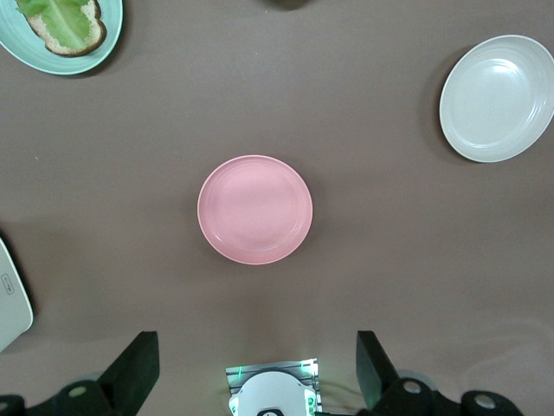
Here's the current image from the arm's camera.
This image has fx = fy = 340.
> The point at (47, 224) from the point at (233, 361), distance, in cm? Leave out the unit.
44.4
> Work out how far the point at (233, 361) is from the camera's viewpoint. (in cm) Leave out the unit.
69.9
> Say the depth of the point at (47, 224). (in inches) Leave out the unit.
23.3
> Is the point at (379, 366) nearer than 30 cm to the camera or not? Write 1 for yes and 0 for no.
1
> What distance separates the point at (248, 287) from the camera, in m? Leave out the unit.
0.648
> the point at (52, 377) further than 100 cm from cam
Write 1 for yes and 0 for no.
0
